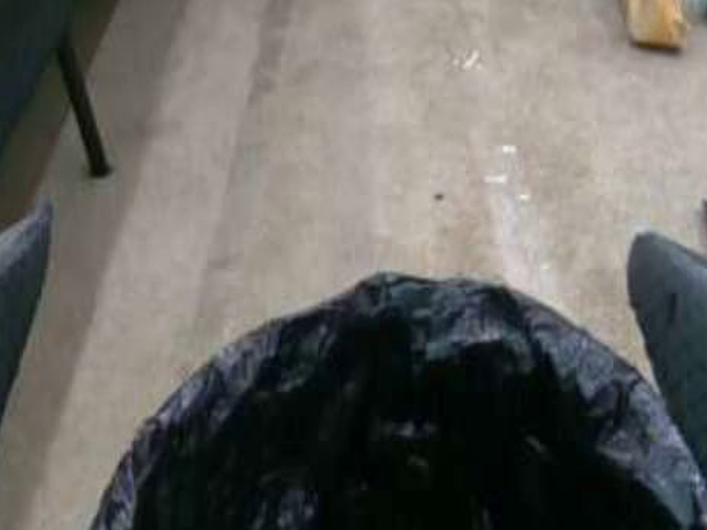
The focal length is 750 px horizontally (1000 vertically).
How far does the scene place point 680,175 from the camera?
885 millimetres

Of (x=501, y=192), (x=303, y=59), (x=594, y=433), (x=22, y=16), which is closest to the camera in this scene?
(x=594, y=433)

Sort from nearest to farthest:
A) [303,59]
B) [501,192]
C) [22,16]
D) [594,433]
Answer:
[594,433] < [22,16] < [501,192] < [303,59]

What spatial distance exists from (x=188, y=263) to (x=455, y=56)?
476 millimetres

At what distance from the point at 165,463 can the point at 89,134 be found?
0.749 metres

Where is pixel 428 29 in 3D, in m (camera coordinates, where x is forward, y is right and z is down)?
(1.184, 0.111, -0.274)

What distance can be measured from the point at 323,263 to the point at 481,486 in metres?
0.472

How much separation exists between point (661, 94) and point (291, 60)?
0.529 meters

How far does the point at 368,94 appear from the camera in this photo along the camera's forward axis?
42.83 inches

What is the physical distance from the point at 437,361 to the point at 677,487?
121 millimetres

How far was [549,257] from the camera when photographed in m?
0.826

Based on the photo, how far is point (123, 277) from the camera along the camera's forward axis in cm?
89.1

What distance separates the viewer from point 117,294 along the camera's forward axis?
871mm

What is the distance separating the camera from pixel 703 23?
42.77 inches

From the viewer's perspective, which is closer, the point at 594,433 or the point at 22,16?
the point at 594,433

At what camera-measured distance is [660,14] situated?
104.0 centimetres

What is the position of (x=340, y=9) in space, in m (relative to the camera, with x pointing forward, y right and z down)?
(1.267, -0.026, -0.322)

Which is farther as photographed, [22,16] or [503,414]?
[22,16]

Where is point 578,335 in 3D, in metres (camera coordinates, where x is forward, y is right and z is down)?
(0.359, 0.102, 0.024)

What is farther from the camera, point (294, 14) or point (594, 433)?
point (294, 14)

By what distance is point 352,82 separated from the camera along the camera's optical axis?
43.82 inches

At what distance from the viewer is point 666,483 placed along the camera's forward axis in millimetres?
328

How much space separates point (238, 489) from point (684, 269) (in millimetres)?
306
